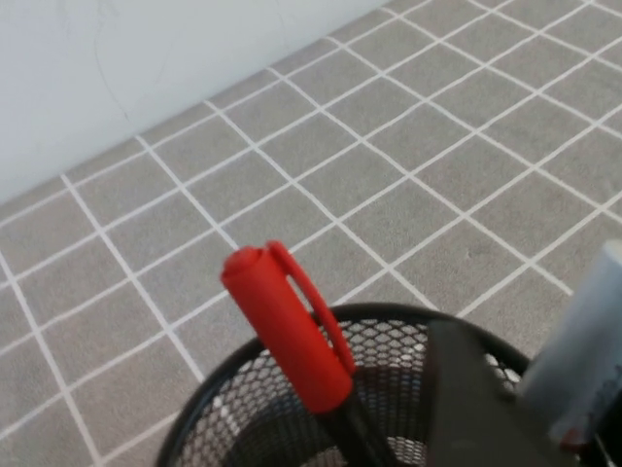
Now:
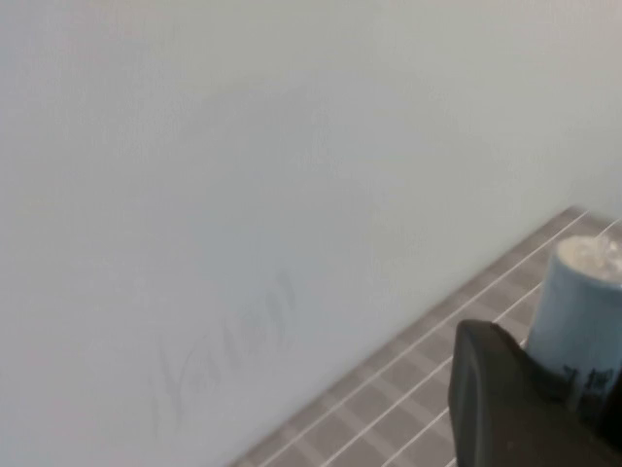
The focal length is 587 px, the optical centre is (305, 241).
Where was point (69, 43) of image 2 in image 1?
out of view
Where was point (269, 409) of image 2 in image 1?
[251, 34]
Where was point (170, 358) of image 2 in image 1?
out of view
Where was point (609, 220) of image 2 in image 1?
out of view
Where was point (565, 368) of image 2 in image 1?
on the gripper
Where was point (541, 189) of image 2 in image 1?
out of view
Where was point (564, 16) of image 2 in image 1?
out of view
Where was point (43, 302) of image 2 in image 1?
out of view
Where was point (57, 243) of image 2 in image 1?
out of view
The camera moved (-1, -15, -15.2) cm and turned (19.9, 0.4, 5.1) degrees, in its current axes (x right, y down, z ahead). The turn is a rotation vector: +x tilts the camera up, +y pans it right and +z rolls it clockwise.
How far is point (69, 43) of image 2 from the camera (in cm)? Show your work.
Same point in image 1: out of view, so can't triangulate
Depth ≈ 33.2 cm
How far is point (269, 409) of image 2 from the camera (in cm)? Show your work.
Same point in image 1: (251, 34)
Lens distortion: small
With the camera's turn undone = (251, 34) rotated by (-19.9, -0.4, -5.1) degrees = (242, 251)
Shift in y = 251 − 409 = -158 px
Pixels from centre = 251 − 241 = 10 px
Depth = (focal length × move down − pixels from centre × move ahead) / shift = (587 × (-15) − 10 × (-15.2)) / (-158) = (-8805 − (-152)) / (-158) = -8653 / (-158) = 54.8 cm
